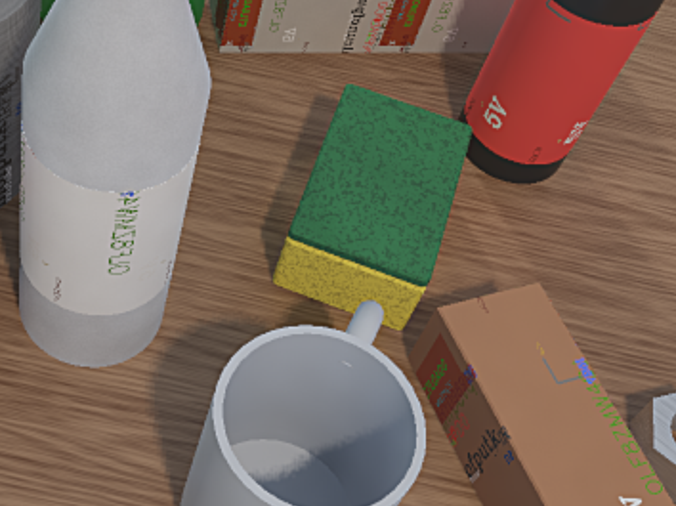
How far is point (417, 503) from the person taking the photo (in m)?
0.444

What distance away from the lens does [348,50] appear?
0.577 m

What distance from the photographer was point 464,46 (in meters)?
0.594

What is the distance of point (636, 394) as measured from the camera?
1.636ft
